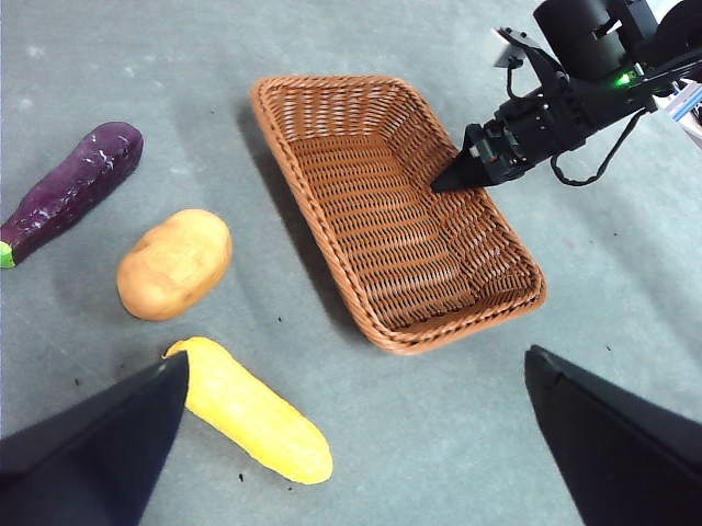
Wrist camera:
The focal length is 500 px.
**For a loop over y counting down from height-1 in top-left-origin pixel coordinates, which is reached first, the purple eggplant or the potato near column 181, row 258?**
The potato.

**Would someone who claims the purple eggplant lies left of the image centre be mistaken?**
No.

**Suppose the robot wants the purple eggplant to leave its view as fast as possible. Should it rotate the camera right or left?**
Right.

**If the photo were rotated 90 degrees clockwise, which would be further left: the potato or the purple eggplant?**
The potato.

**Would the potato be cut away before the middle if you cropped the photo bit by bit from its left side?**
Yes.

